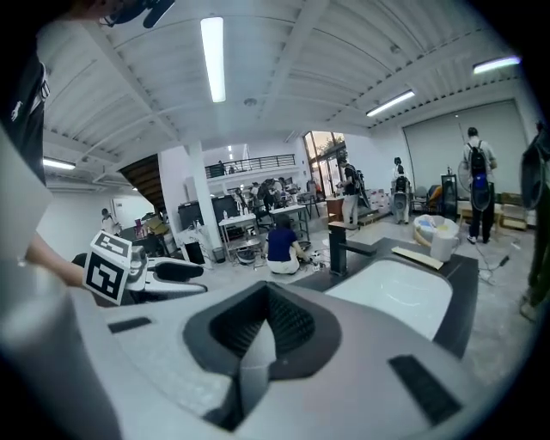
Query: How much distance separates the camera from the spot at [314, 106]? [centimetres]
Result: Along the camera's viewing axis, the spot at [314, 106] is 219.6 cm out.
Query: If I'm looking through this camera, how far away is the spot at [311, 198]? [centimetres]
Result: The z-distance from the camera to the spot at [311, 198] is 324.5 cm.
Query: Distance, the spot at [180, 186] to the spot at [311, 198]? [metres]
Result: Straight-line distance, the spot at [180, 186] to the spot at [311, 198]: 3.503 m.
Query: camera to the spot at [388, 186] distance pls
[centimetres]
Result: In camera coordinates, the spot at [388, 186] has a depth of 317.6 cm.
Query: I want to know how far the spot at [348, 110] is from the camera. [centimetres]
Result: The camera sees the spot at [348, 110] at a depth of 226.4 cm.
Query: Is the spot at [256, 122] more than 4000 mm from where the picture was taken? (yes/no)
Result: no
